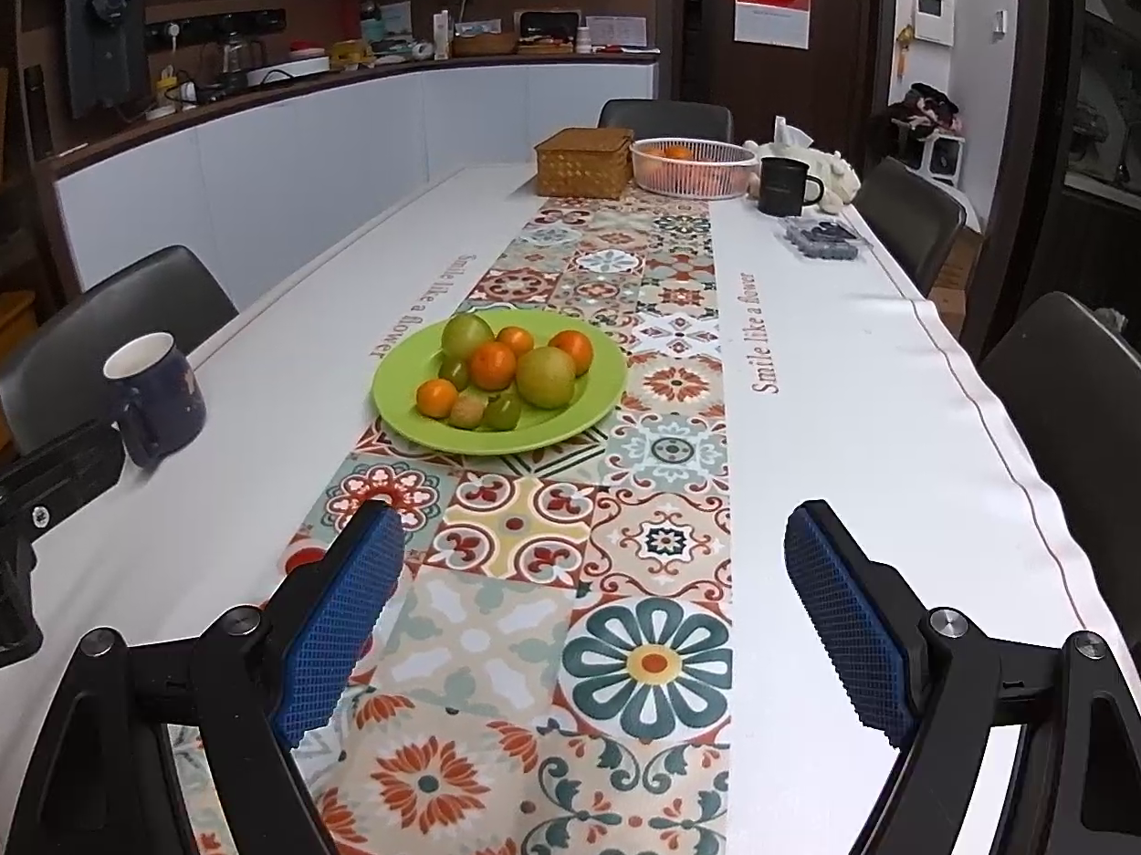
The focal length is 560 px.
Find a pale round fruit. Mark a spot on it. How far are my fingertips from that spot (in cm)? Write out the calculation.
Where the fingertips would meet: at (599, 503), depth: about 12.9 cm
Pale round fruit: at (548, 372), depth: about 45.0 cm
Forward = object depth - fingertip depth = 45.0 - 12.9 = 32.1 cm
Right of the fingertips: about -3.8 cm
Down from the fingertips: about -1.7 cm
Straight-line distance = sqrt(forward^2 + right^2 + down^2) = sqrt(32.1^2 + (-3.8)^2 + (-1.7)^2) = 32.4 cm
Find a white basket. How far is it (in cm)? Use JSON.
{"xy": [720, 171], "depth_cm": 100.1}
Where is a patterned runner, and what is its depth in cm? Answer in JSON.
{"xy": [528, 735], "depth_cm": 23.5}
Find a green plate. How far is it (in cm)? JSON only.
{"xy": [415, 359], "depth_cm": 51.5}
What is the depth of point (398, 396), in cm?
46.4
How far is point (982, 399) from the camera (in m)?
0.474
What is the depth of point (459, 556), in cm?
33.9
